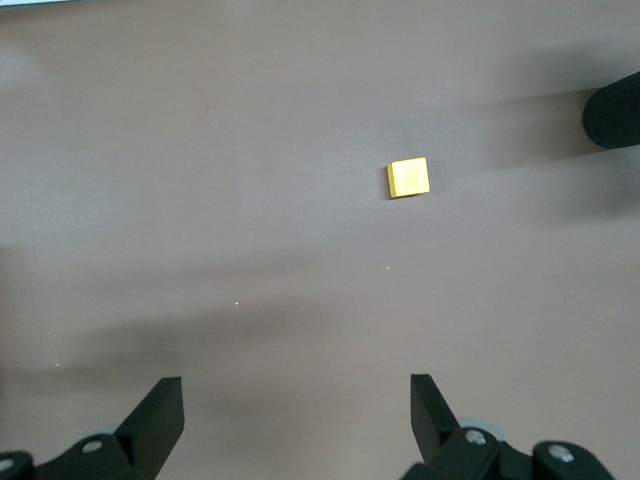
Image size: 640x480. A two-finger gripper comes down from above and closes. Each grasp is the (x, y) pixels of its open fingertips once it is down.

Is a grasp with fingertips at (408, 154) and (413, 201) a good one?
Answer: Yes

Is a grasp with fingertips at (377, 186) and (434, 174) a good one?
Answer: Yes

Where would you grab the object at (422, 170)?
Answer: [[399, 150], [414, 206]]

